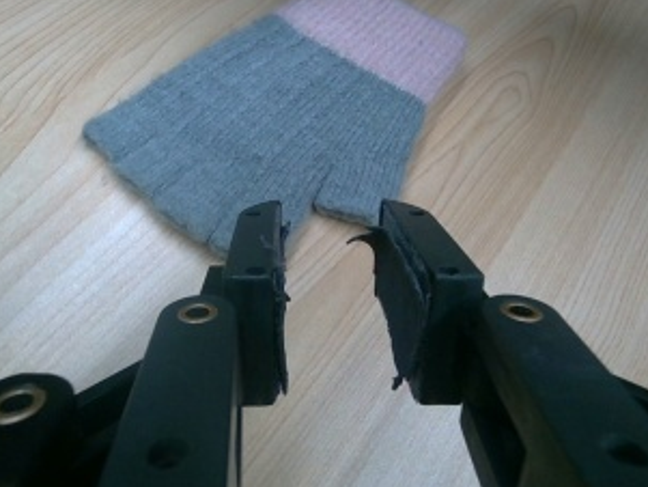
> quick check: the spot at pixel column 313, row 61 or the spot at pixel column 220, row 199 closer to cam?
the spot at pixel column 220, row 199
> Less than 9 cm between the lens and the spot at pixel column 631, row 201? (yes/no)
no
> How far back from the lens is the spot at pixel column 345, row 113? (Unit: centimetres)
19.7 cm
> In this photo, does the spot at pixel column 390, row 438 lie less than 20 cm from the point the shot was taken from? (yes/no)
yes
